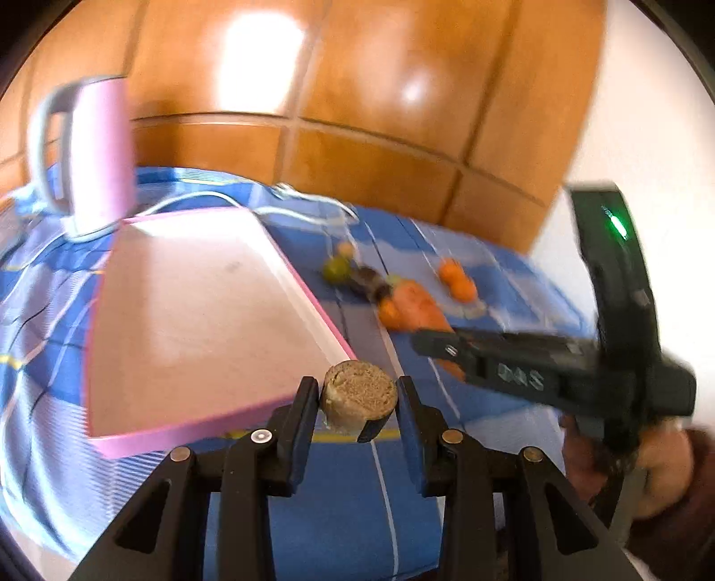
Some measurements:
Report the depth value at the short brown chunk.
Close to 4 inches.
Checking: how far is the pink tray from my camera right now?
The camera is 9 inches from the pink tray.
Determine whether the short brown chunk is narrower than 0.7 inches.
No.
